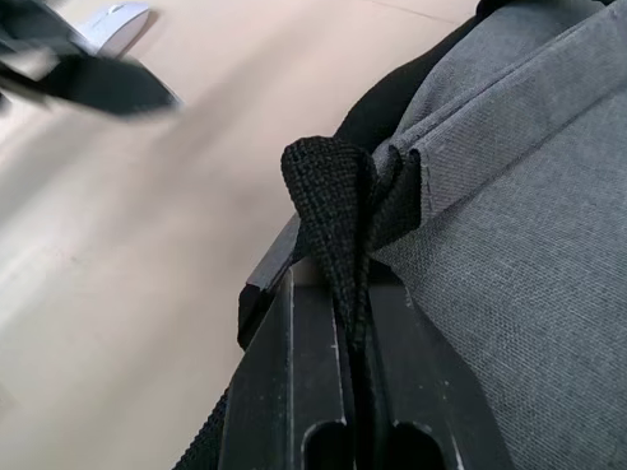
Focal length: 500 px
Compute the depth of the spot at (7,415) in camera coordinates. Report lengths in cm.
23.9cm

Compute the depth of the white mouse near (116,22) in camera coordinates. Report lengths in cm.
42.1cm

Compute the depth of the spot at (400,336) in camera coordinates. Report lengths in cm.
6.9cm

Compute the depth of the spot at (524,176) in camera coordinates. Report lengths in cm.
11.8cm

